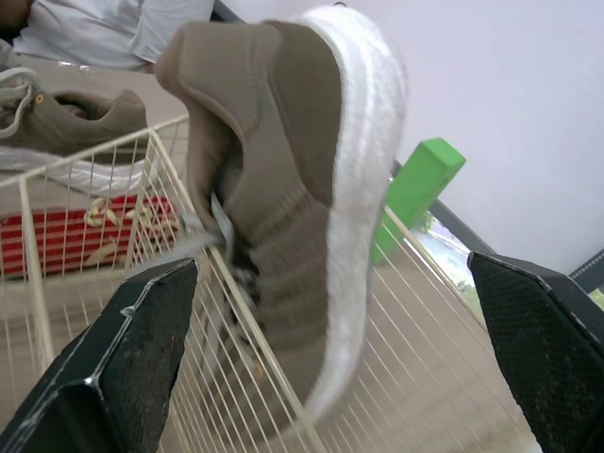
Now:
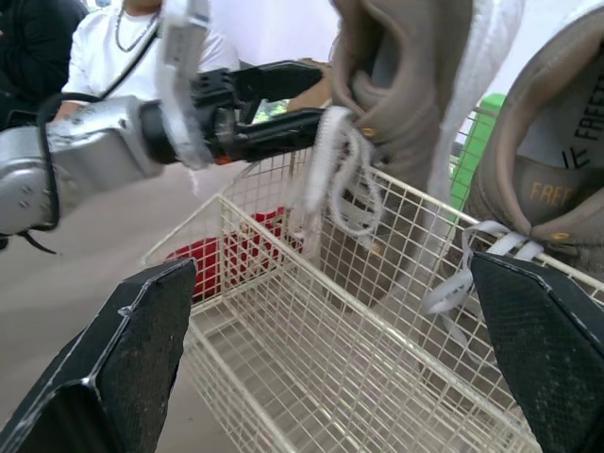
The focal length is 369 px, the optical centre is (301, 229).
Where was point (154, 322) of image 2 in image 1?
on the gripper
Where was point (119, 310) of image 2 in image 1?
on the gripper
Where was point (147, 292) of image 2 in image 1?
on the gripper
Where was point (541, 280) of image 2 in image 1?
on the gripper
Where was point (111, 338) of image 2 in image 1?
on the gripper
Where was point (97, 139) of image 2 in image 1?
out of view
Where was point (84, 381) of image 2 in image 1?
on the gripper
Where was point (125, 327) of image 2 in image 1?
on the gripper
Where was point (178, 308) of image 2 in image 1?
on the gripper
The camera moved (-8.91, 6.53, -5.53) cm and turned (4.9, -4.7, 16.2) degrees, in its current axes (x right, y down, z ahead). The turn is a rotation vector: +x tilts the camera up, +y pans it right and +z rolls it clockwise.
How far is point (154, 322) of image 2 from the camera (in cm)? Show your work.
Same point in image 1: it moves with the camera, so can't triangulate
Depth by eye: about 7.5 cm
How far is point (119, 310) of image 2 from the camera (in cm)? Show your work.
Same point in image 1: it moves with the camera, so can't triangulate
Depth by eye: about 6.8 cm
